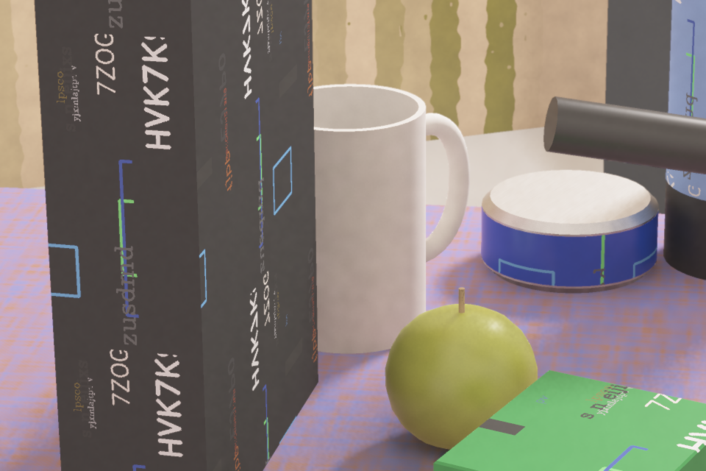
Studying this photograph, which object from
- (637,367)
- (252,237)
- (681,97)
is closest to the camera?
(252,237)

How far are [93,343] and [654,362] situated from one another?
294 millimetres

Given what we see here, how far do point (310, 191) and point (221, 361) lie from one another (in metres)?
0.134

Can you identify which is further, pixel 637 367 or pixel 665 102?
pixel 665 102

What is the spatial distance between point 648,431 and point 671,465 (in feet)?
0.091

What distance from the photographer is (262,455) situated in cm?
98.0

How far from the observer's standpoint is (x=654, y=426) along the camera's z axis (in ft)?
2.850

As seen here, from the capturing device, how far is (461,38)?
4.078 meters

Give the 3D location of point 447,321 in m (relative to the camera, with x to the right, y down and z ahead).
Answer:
(0.038, 0.035, 0.983)

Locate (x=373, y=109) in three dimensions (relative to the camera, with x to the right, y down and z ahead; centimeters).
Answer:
(0.9, -5.8, 112.3)

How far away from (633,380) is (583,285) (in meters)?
0.099

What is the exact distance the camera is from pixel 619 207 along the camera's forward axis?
1167 mm

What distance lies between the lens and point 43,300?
3.801 ft

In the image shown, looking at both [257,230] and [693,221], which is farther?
[693,221]

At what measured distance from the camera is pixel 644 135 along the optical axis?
95.9 centimetres

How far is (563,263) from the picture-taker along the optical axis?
1.151m

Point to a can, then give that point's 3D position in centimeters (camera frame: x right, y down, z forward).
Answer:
(569,231), at (10.1, -0.2, 114.6)

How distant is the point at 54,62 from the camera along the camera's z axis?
862 mm
